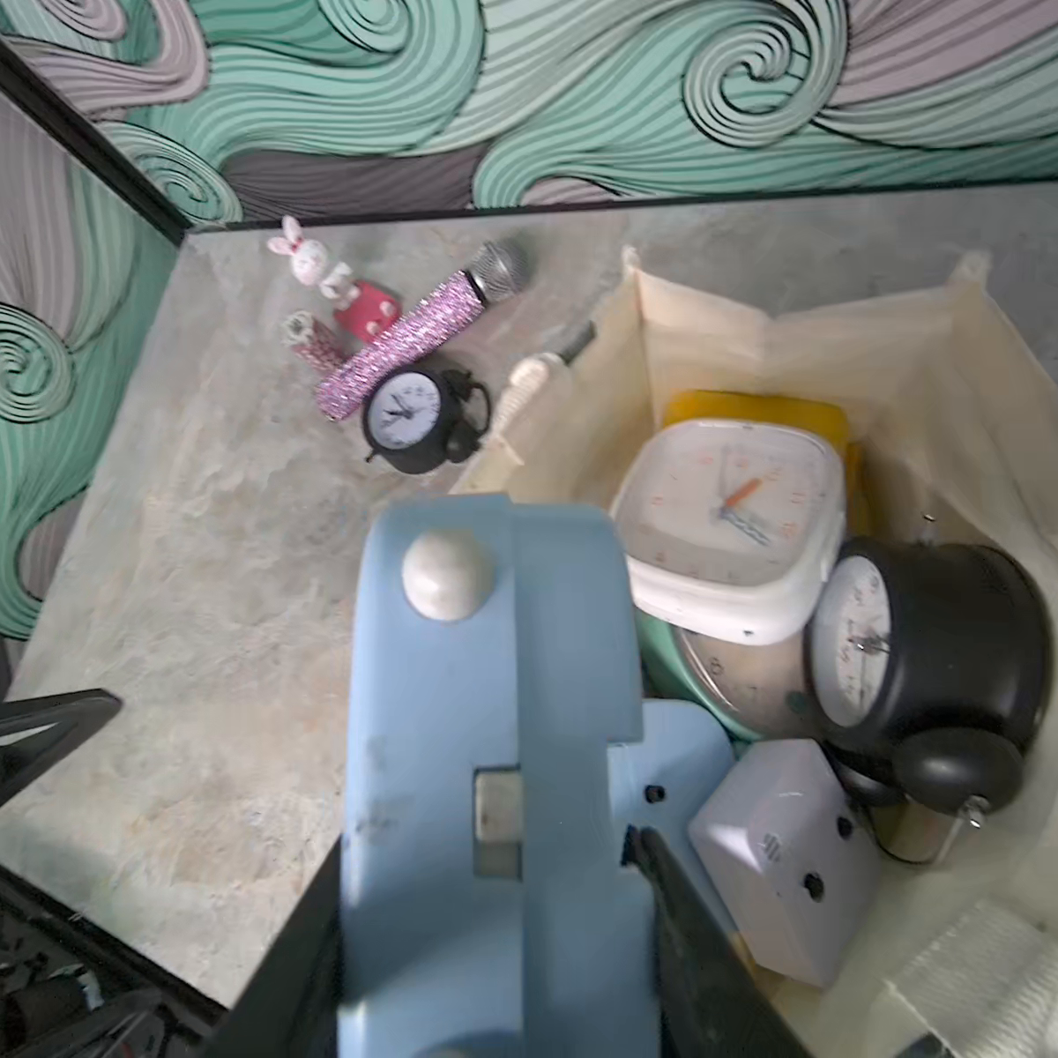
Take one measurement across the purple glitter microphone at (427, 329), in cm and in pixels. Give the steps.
Real size ≈ 23.5 cm
Endpoints: (325, 414), (519, 253)
Size in pixels = √((519 - 325)² + (414 - 253)²) = 252 px
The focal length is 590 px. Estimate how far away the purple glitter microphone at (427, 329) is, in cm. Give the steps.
Depth = focal length × real size / size in pixels = 590 × 23.5 / 252 = 55.0 cm
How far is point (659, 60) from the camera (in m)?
0.461
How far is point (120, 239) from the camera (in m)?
0.744
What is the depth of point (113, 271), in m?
0.742
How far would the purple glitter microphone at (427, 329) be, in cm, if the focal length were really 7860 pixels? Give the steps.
Depth = focal length × real size / size in pixels = 7860 × 23.5 / 252 = 733.0 cm
